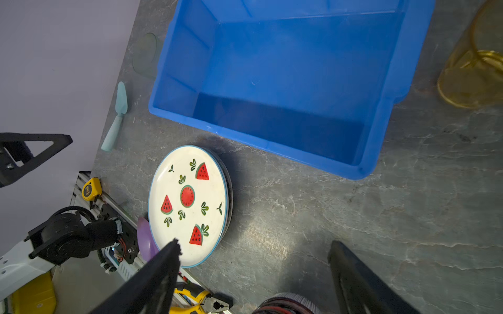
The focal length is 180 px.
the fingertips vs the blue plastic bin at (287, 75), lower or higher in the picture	lower
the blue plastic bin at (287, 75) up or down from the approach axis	up
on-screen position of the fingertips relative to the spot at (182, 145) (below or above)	below
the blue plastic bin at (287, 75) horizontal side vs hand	right
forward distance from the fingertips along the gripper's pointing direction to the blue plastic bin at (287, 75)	26.9 centimetres
